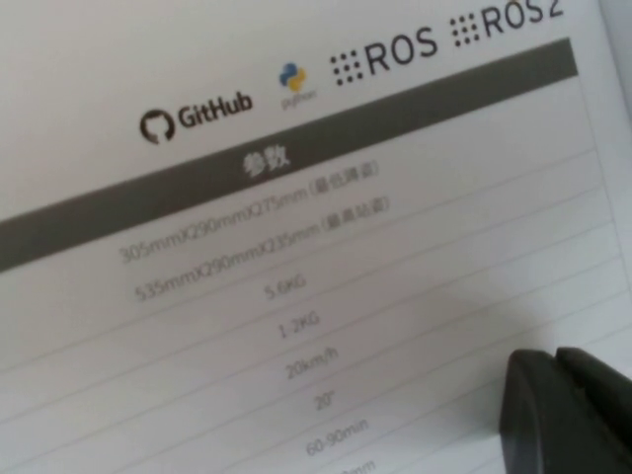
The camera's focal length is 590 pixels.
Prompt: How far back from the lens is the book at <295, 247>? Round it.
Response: 11 centimetres.

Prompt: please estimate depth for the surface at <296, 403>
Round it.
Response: 11 centimetres.

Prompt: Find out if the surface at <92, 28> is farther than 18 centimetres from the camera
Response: Nope.

